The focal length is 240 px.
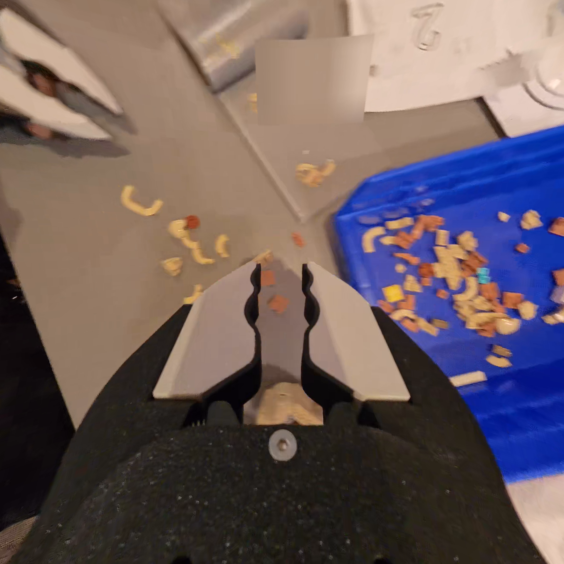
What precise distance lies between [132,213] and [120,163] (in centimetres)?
6.4

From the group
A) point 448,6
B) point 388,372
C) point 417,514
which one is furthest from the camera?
point 448,6

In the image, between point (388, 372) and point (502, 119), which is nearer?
point (388, 372)

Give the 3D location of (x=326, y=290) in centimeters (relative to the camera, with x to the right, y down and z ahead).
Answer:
(2.0, 0.4, 10.4)

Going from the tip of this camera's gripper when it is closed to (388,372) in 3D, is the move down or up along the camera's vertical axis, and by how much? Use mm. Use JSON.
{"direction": "down", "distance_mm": 36}

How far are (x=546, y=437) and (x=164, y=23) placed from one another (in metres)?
0.555

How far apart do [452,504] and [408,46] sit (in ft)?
1.298

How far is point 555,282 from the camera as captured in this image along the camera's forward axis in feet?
0.816

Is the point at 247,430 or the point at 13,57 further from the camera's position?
the point at 13,57

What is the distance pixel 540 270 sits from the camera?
250 millimetres

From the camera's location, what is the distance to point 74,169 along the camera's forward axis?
0.283 meters

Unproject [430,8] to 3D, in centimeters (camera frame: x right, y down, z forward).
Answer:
(16.3, -29.9, 25.9)

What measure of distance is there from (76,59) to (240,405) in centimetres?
33.3

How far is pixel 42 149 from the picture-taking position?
286 mm

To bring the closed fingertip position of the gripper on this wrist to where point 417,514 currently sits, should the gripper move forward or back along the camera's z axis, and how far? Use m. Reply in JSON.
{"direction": "back", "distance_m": 0.103}

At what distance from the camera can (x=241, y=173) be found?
27.5cm

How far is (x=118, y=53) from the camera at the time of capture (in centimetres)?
29.1

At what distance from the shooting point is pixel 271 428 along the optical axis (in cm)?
5.2

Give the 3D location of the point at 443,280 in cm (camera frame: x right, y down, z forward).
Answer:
(17.4, -0.2, 25.4)

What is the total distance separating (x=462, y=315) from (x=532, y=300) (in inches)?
3.09

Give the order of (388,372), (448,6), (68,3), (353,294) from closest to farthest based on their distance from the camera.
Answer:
(388,372)
(353,294)
(448,6)
(68,3)

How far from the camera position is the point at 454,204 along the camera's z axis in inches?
9.90

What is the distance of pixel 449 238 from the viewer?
0.255 m

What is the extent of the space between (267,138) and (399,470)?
308mm

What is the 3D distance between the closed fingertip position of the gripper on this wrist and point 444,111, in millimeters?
291

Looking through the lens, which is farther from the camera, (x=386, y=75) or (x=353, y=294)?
(x=386, y=75)

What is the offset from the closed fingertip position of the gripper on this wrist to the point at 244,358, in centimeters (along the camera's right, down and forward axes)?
(-1.1, 3.3, -7.1)
